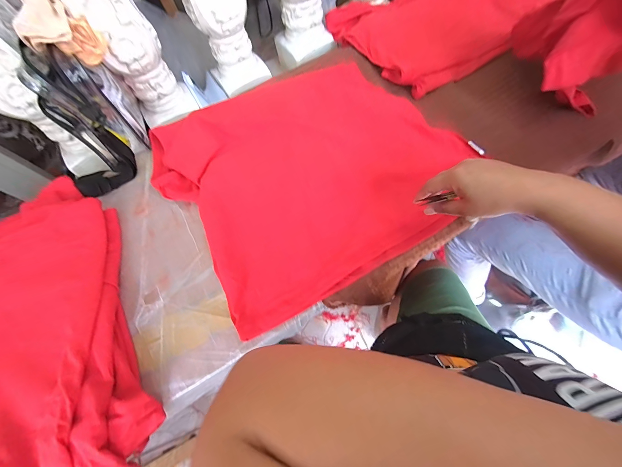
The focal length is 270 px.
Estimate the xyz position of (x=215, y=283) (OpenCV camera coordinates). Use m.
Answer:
(-0.159, 0.084, 0.445)

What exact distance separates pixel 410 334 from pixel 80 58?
2.293 feet

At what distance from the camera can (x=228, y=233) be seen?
1.494 ft

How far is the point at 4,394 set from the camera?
0.38 meters

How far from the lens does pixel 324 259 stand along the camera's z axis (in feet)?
1.41

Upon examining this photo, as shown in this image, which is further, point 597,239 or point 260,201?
point 260,201

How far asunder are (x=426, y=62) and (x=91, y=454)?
837 mm

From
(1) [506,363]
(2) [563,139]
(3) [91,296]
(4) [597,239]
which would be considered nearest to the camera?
(1) [506,363]

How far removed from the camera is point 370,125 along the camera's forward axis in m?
0.52

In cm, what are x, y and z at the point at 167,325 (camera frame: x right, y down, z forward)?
(-22.9, 14.6, 42.5)

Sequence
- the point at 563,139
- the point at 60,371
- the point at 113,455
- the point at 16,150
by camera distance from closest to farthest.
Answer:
1. the point at 113,455
2. the point at 60,371
3. the point at 563,139
4. the point at 16,150

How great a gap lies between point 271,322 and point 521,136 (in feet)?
2.00

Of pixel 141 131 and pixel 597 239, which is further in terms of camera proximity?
pixel 141 131

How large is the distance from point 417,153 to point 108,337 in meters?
0.59

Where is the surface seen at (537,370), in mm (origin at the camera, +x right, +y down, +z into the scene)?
(176, 106, 207)

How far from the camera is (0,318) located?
433 millimetres

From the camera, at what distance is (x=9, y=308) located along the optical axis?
17.27 inches

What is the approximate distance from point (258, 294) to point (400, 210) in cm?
26.7

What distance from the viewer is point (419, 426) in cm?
12.8

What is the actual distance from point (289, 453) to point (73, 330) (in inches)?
17.57

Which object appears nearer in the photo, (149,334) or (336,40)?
(149,334)

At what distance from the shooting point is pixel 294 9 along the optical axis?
2.073ft

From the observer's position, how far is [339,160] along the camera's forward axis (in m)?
0.48
